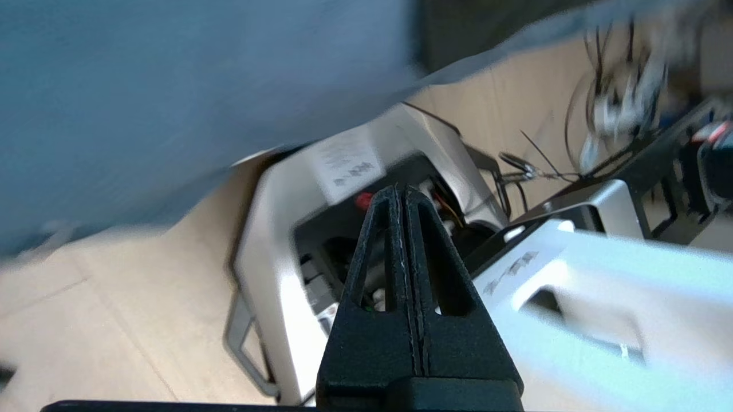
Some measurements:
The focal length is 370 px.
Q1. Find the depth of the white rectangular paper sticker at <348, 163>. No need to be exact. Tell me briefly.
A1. Its depth is about 603 millimetres.

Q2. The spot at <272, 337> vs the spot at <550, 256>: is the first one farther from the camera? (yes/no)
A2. yes

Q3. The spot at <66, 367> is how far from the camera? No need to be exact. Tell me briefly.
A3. I'd say 675 millimetres.

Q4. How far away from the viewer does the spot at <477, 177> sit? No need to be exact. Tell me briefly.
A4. Around 706 millimetres.

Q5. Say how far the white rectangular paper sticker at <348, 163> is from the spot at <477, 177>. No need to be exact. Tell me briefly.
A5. It comes to 261 millimetres.

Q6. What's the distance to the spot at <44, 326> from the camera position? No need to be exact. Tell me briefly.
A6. That's 649 millimetres.

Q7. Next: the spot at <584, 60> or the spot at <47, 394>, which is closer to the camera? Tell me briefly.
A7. Going with the spot at <47, 394>.

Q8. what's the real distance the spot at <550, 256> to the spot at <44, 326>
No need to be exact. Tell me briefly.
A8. Roughly 813 millimetres.

